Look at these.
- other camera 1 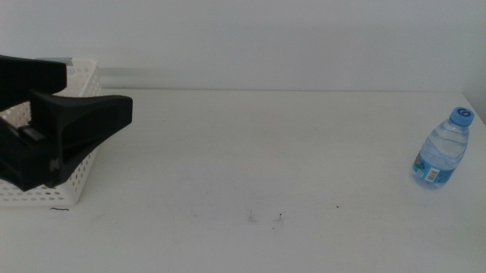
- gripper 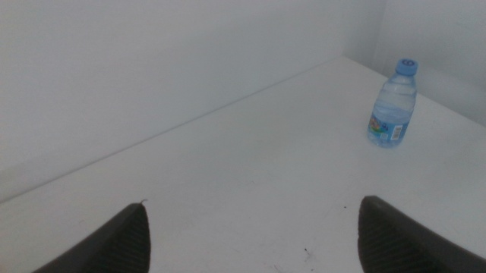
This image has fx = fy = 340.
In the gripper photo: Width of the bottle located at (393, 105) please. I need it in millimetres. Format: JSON {"value_mm": 63}
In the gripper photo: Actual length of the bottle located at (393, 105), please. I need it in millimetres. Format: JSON {"value_mm": 158}
